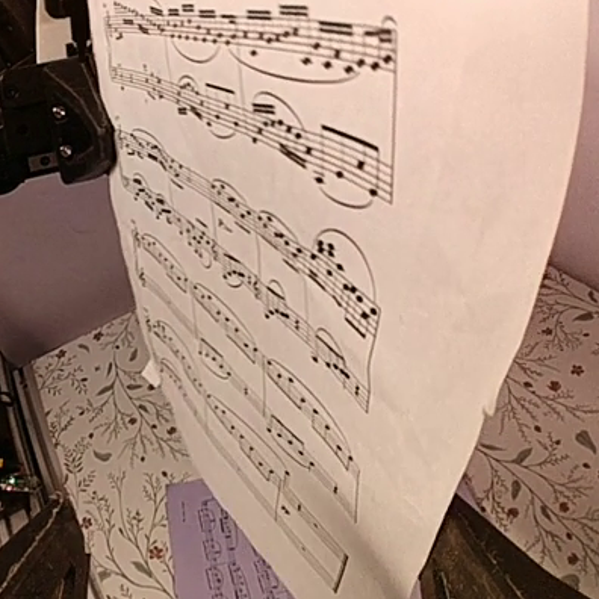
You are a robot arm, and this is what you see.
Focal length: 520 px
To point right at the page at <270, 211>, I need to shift 0.00 meters to the right and 0.05 meters up.
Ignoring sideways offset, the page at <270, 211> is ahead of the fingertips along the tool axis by 0.04 meters.
